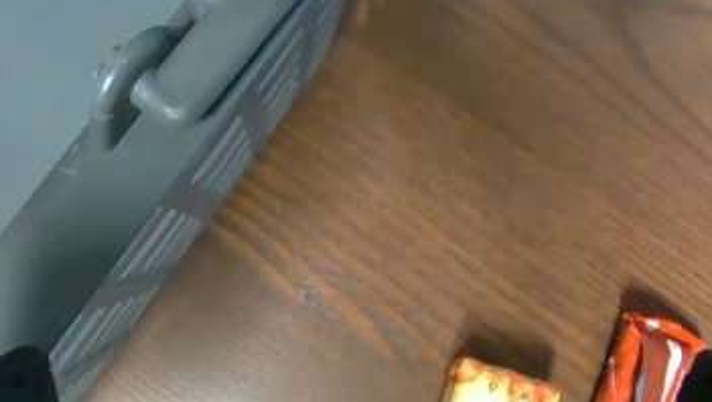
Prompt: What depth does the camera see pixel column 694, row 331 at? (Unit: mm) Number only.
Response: 377

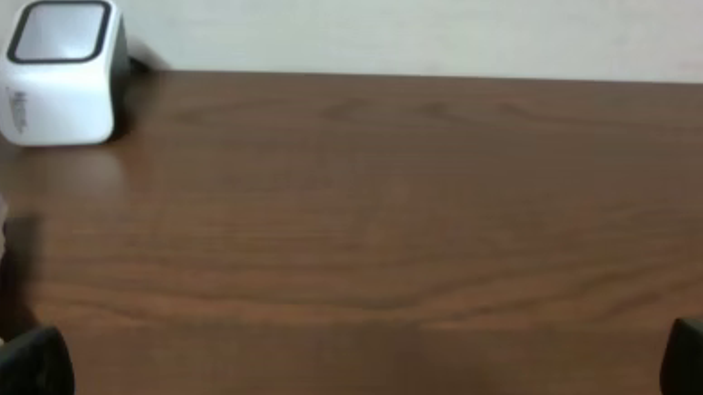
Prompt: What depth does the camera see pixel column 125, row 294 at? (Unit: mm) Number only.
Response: 338

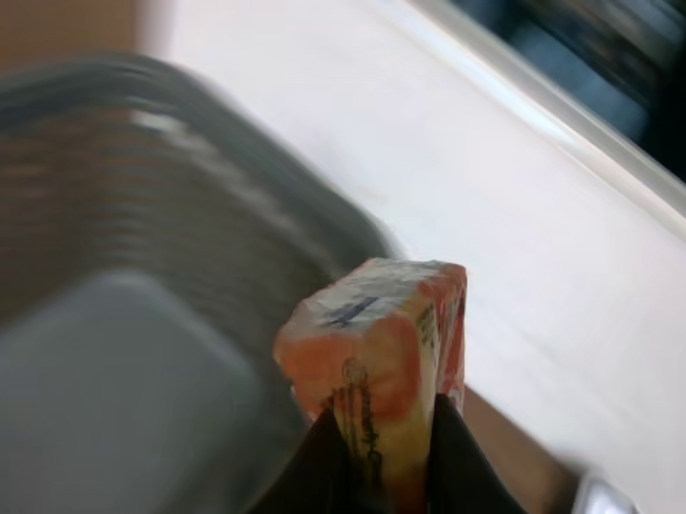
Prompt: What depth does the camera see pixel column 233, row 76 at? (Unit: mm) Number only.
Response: 582

